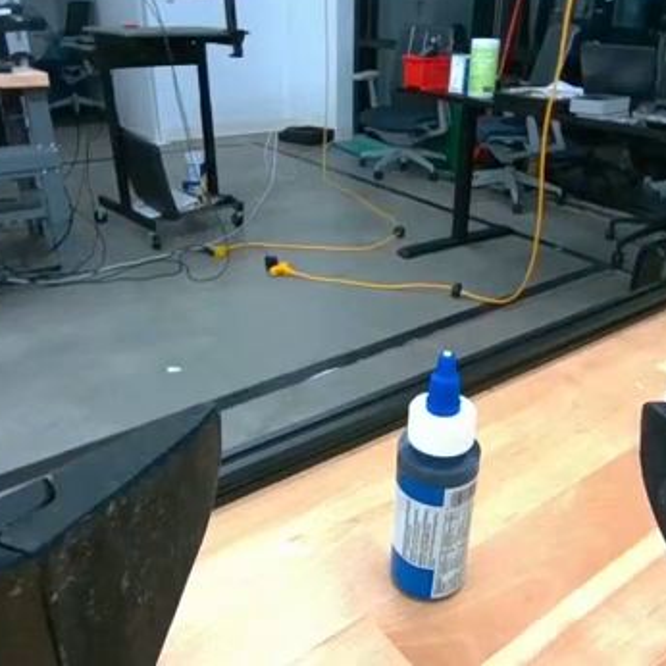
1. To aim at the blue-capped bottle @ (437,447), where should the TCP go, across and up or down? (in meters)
Jog 0.013 m right and 0.073 m down.
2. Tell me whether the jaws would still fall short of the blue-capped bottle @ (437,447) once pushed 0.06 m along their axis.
Yes.
